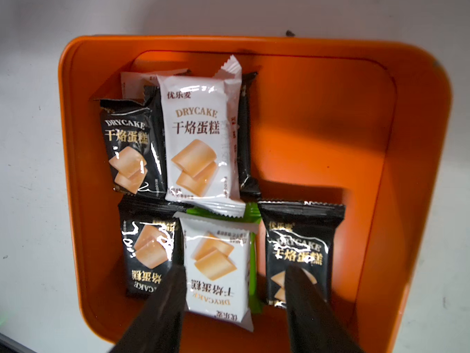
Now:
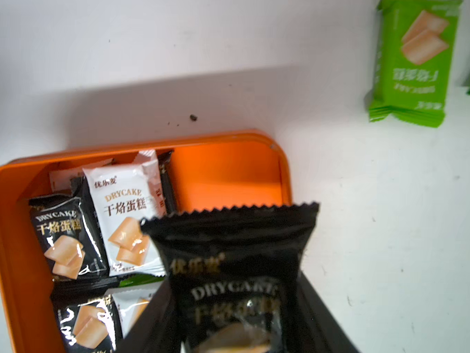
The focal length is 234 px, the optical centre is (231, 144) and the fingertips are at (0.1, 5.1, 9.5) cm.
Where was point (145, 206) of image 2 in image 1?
[218, 132]
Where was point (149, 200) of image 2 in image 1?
[224, 125]
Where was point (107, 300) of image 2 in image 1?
[171, 227]
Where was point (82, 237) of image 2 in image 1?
[147, 153]
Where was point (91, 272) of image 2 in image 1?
[151, 192]
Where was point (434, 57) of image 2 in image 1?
out of view
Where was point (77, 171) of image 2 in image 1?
[150, 76]
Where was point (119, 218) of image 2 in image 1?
[187, 138]
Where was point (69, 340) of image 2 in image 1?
[130, 253]
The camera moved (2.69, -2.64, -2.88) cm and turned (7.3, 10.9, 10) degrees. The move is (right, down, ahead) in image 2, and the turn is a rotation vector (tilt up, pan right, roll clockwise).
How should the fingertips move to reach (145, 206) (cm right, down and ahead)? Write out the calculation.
Match in image 1: (218, 132)
Lens distortion: small, but non-square pixels can throw off triangulation
Depth by eye ≈ 16.0 cm
Right of the camera ≈ -5.9 cm
Down from the camera ≈ 4.0 cm
From the fingertips = (right, down, depth) − fingertips = (-5.9, 4.0, 16.0) − (0.1, 5.1, 9.5) = (-6.0, -1.1, 6.5) cm
Between the fingers? no
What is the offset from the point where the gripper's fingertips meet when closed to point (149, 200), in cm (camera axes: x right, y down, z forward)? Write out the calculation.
Match in image 1: (224, 125)
Lens distortion: small, but non-square pixels can throw off triangulation
Depth by eye ≈ 16.0 cm
Right of the camera ≈ -5.7 cm
Down from the camera ≈ 3.6 cm
From the fingertips = (right, down, depth) − fingertips = (-5.7, 3.6, 16.0) − (0.1, 5.1, 9.5) = (-5.8, -1.5, 6.5) cm
Between the fingers? no
